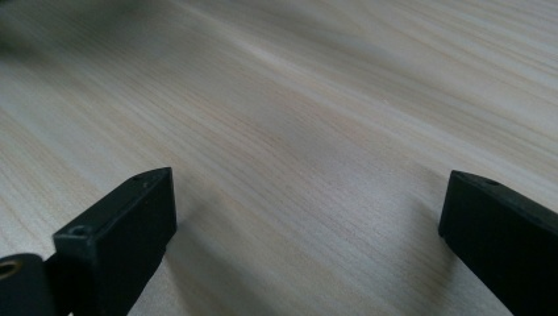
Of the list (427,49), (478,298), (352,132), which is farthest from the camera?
(427,49)

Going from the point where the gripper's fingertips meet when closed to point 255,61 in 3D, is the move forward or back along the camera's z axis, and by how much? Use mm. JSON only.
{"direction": "forward", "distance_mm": 25}

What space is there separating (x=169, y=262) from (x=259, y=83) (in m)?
0.08

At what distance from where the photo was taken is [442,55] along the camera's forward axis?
0.14m

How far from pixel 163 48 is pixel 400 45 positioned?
118 millimetres

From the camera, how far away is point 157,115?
0.403 feet

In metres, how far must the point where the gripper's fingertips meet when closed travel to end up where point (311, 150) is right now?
0.01

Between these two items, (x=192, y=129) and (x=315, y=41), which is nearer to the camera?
(x=192, y=129)

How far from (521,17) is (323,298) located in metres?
0.17

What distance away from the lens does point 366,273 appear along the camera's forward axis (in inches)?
3.71

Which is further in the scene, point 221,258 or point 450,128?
point 450,128

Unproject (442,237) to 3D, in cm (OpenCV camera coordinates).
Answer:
(5.7, 2.8, 9.8)

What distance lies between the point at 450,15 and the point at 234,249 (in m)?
0.16

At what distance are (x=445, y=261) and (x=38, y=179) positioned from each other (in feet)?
0.50

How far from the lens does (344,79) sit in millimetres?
132

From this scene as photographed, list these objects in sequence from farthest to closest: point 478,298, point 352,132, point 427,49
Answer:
point 427,49 → point 352,132 → point 478,298

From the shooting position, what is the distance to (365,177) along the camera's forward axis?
0.11 meters

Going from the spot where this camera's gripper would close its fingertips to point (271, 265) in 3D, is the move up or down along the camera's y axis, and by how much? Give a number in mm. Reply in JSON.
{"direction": "down", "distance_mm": 29}

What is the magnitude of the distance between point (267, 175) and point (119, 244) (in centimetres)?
6.2

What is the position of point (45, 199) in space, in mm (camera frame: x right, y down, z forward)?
(-87, 16, 106)

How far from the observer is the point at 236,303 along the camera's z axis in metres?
0.09

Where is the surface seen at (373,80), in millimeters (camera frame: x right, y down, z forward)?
(43, -35, 131)

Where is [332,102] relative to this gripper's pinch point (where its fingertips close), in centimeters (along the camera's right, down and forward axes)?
(1.5, -3.1, 1.3)

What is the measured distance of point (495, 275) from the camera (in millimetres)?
67

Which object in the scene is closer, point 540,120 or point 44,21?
point 540,120

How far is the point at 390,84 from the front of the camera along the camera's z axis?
0.13 meters

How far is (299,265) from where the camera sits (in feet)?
0.31
